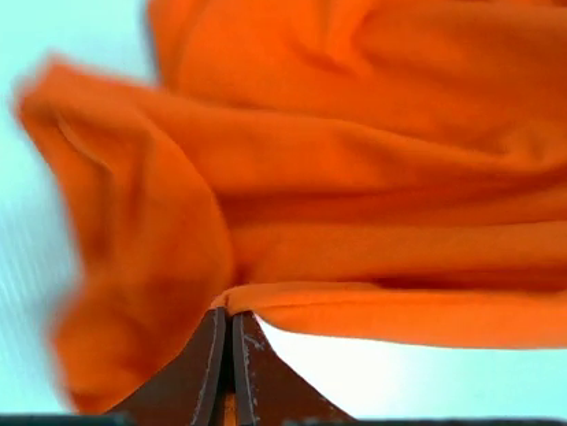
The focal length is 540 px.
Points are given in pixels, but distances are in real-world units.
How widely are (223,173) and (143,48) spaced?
99mm

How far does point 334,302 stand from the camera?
15.4cm

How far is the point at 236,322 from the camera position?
128 mm

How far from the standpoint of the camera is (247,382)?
0.293 ft

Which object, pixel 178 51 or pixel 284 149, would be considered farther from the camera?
pixel 178 51

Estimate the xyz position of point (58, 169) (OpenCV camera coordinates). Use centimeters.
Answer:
(-10.9, -2.1, 25.5)

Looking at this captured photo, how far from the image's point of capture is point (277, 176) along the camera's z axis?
0.800 ft

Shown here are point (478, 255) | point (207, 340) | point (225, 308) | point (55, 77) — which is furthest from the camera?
point (55, 77)

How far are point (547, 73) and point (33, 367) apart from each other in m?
0.289

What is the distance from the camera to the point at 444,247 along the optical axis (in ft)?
0.746

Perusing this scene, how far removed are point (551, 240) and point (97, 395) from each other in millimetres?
208

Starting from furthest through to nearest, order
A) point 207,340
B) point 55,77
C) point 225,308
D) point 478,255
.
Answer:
point 55,77
point 478,255
point 225,308
point 207,340

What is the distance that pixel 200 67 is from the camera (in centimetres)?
26.4

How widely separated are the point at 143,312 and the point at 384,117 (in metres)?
0.148

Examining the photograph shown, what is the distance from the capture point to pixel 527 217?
247mm

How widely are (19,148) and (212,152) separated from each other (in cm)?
10.9

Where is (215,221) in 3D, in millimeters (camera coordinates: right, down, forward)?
(-30, 4, 236)

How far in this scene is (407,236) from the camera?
0.774 ft

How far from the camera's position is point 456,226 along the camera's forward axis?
0.802ft

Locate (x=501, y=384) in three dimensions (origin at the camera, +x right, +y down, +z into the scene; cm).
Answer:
(13.4, 10.5, 33.3)

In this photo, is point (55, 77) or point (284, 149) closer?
point (284, 149)

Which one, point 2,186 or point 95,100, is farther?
point 2,186

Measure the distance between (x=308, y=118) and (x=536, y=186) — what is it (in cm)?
10.6
